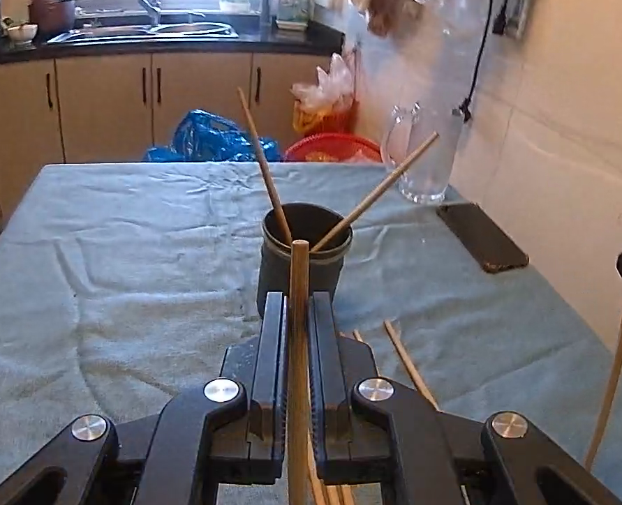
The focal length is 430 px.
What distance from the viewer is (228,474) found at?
0.230ft

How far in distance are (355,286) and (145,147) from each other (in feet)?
4.324

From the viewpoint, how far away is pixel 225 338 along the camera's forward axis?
395 mm

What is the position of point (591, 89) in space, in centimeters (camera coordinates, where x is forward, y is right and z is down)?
(53.0, 44.3, -23.7)

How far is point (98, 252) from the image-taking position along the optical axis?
18.34 inches

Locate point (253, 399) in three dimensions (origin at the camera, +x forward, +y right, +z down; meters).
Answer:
(0.081, -0.011, 0.029)

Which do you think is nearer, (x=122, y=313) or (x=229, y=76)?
(x=122, y=313)

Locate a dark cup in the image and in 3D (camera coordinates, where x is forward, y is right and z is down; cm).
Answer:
[326, 273], at (37.6, 1.3, 1.8)

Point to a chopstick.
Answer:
(299, 427)

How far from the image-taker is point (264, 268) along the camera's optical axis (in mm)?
395

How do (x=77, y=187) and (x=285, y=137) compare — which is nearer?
(x=77, y=187)

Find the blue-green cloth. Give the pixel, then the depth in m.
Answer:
(135, 274), 0.445 m

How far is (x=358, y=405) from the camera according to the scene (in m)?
0.077

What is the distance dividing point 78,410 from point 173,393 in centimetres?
8.3

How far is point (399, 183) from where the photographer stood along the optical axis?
702mm

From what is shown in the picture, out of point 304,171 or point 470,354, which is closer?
point 470,354

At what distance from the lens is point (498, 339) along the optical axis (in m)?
0.433

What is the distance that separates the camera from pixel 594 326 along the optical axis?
1.897 ft

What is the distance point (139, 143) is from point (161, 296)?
126.7 centimetres

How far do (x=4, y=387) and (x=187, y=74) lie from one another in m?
1.364
